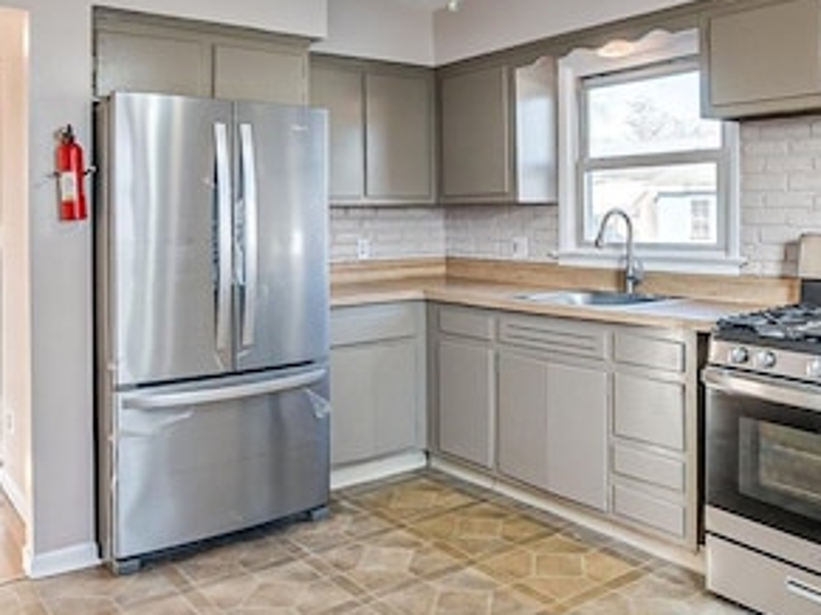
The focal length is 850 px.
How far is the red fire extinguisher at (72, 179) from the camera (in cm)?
321.3
